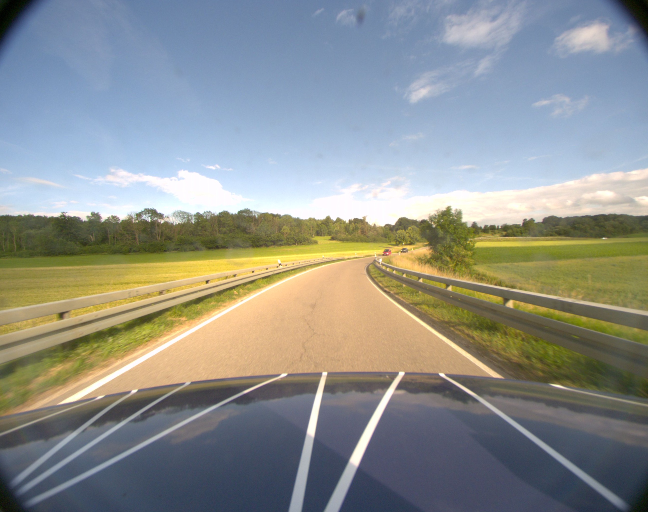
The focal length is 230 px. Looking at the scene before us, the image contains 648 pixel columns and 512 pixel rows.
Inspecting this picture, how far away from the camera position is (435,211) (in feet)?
81.8

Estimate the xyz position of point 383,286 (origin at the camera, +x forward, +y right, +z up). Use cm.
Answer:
(1131, 291, -138)

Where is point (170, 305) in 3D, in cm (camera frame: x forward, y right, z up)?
(528, -358, -110)

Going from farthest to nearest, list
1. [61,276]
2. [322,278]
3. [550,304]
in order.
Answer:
[61,276] > [550,304] > [322,278]

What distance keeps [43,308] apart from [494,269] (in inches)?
2580

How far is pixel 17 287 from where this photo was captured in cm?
4153

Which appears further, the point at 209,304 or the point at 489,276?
the point at 489,276

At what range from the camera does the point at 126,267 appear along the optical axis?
6994 cm

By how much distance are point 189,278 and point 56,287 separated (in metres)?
20.1

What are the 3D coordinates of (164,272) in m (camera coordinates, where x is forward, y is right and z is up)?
(58.08, -41.16, -3.47)

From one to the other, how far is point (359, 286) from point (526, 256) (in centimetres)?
8108

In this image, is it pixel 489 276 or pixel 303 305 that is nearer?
pixel 303 305

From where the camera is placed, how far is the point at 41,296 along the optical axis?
32759 mm

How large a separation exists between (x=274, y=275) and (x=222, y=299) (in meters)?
5.27

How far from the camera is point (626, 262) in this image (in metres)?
45.8

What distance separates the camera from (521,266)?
1730 inches

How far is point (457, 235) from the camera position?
2252cm

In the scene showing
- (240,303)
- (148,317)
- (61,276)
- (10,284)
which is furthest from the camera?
(61,276)

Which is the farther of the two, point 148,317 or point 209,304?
point 209,304

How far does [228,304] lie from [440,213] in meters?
24.3

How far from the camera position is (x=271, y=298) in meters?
8.69

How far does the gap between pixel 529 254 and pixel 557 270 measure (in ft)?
139

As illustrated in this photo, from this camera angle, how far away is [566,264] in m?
45.2
